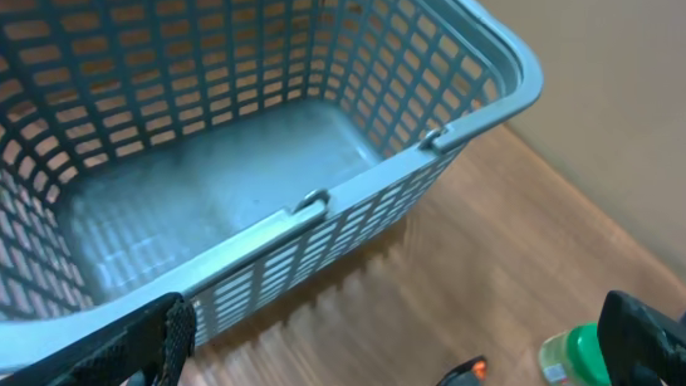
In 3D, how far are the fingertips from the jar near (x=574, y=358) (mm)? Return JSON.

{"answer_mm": 430}

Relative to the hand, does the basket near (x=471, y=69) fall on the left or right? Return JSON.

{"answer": "right"}

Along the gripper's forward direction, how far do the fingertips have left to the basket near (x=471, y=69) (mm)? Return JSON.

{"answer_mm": 349}

